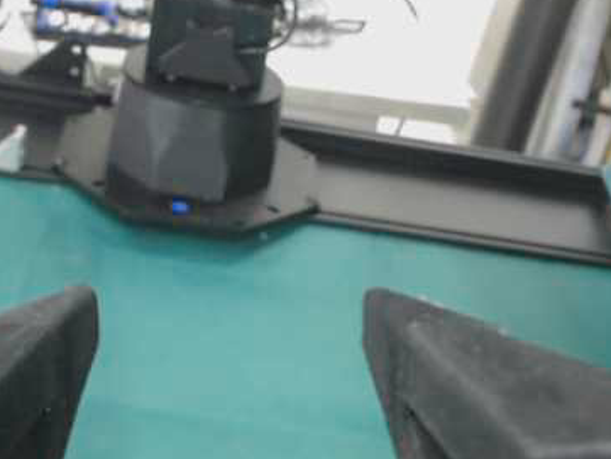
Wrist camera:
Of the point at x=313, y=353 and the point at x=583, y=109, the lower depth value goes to the point at x=313, y=353.
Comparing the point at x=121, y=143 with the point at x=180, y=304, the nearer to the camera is the point at x=180, y=304.
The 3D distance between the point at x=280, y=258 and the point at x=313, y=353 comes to 118 millimetres.
